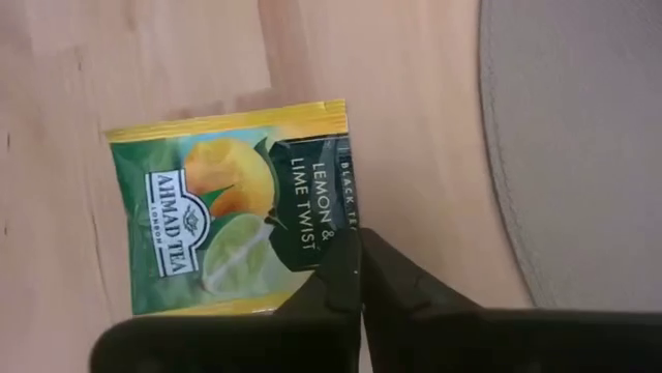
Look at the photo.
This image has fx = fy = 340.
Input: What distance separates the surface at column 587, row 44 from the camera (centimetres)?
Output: 8.1cm
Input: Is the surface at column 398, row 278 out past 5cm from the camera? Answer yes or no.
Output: yes
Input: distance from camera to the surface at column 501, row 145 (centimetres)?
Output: 8.4cm
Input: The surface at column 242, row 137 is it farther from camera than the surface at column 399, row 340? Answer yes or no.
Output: yes
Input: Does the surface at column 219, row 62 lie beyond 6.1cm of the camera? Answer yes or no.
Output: yes
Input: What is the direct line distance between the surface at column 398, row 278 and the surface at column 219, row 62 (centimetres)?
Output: 7.3cm
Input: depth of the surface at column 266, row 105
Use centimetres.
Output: 9.0cm
